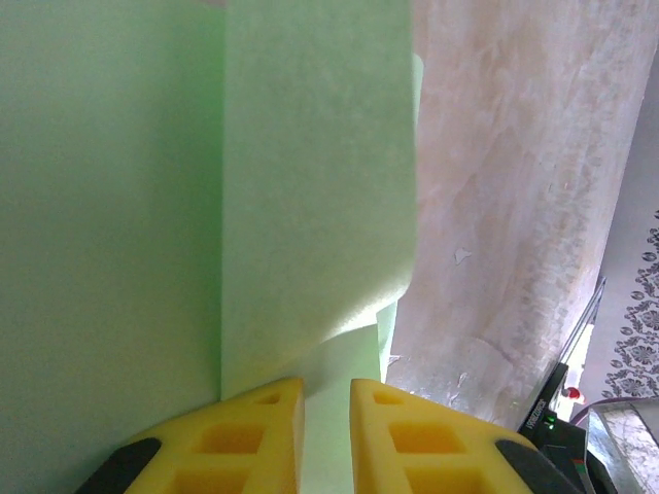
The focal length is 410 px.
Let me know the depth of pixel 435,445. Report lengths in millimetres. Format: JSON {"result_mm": 72}
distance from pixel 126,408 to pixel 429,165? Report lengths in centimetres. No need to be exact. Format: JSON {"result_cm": 10}
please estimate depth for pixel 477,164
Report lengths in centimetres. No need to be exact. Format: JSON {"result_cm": 14}
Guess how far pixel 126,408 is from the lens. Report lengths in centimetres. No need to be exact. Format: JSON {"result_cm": 6}
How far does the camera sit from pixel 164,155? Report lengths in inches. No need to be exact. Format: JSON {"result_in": 2}
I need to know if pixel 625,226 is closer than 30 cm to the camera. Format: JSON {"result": false}
